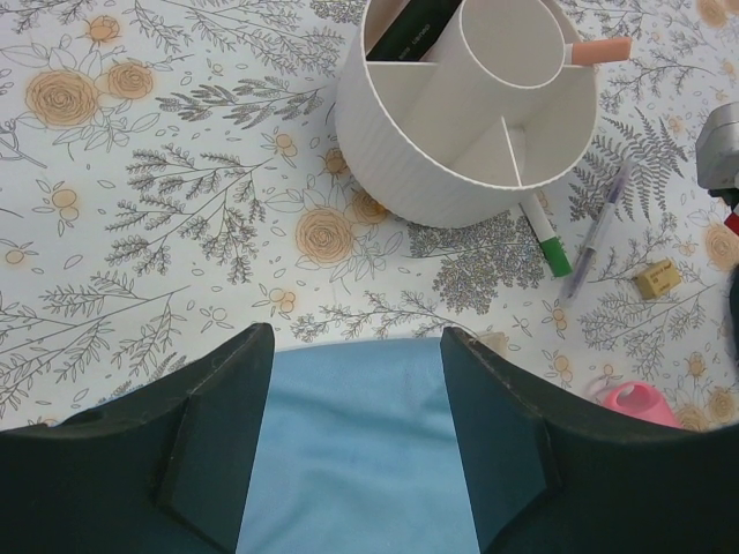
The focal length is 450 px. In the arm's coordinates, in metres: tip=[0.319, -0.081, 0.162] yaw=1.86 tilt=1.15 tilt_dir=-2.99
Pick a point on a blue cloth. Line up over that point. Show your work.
Blue cloth: at (359, 461)
Where the gripper would land: (299, 362)
Offset right in the image ≈ 0.038 m
Offset up in the image ≈ -0.055 m
Image right, in the arm's axes = (cos(yaw), sin(yaw)) = (cos(1.86), sin(1.86)) = (-0.285, 0.958)
Image up, in the arm's axes = (-sin(yaw), cos(yaw)) = (-0.958, -0.285)
Move = offset right × image right + offset up × image up = 0.038 × (-0.285, 0.958) + (-0.055) × (-0.958, -0.285) = (0.042, 0.052) m
Target = tip + move = (0.319, -0.081) + (0.042, 0.052) = (0.361, -0.029) m
Length of the move = √(0.042² + 0.052²) = 0.067 m
Lined up to begin with (within 0.02 m)? 0.067 ≥ 0.02, so no
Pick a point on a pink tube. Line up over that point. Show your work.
Pink tube: at (635, 402)
Where the gripper would land: (299, 362)
Offset right in the image ≈ 0.233 m
Offset up in the image ≈ -0.022 m
Image right, in the arm's axes = (cos(yaw), sin(yaw)) = (cos(1.86), sin(1.86)) = (-0.285, 0.958)
Image up, in the arm's axes = (-sin(yaw), cos(yaw)) = (-0.958, -0.285)
Move = offset right × image right + offset up × image up = 0.233 × (-0.285, 0.958) + (-0.022) × (-0.958, -0.285) = (-0.045, 0.229) m
Target = tip + move = (0.319, -0.081) + (-0.045, 0.229) = (0.274, 0.148) m
Length of the move = √((-0.045)² + 0.229²) = 0.233 m
Lined up to begin with (within 0.02 m)? 0.233 ≥ 0.02, so no
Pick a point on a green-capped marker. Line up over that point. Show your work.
Green-capped marker: at (546, 236)
Where the gripper would land: (299, 362)
Offset right in the image ≈ 0.188 m
Offset up in the image ≈ 0.101 m
Image right, in the arm's axes = (cos(yaw), sin(yaw)) = (cos(1.86), sin(1.86)) = (-0.285, 0.958)
Image up, in the arm's axes = (-sin(yaw), cos(yaw)) = (-0.958, -0.285)
Move = offset right × image right + offset up × image up = 0.188 × (-0.285, 0.958) + 0.101 × (-0.958, -0.285) = (-0.150, 0.151) m
Target = tip + move = (0.319, -0.081) + (-0.150, 0.151) = (0.169, 0.070) m
Length of the move = √((-0.150)² + 0.151²) = 0.213 m
Lined up to begin with (within 0.02 m)? 0.213 ≥ 0.02, so no
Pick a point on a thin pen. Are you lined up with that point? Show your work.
Thin pen: at (599, 231)
Where the gripper would land: (299, 362)
Offset right in the image ≈ 0.237 m
Offset up in the image ≈ 0.109 m
Image right, in the arm's axes = (cos(yaw), sin(yaw)) = (cos(1.86), sin(1.86)) = (-0.285, 0.958)
Image up, in the arm's axes = (-sin(yaw), cos(yaw)) = (-0.958, -0.285)
Move = offset right × image right + offset up × image up = 0.237 × (-0.285, 0.958) + 0.109 × (-0.958, -0.285) = (-0.172, 0.196) m
Target = tip + move = (0.319, -0.081) + (-0.172, 0.196) = (0.147, 0.115) m
Length of the move = √((-0.172)² + 0.196²) = 0.261 m
Lined up (within 0.02 m)? 0.261 ≥ 0.02, so no
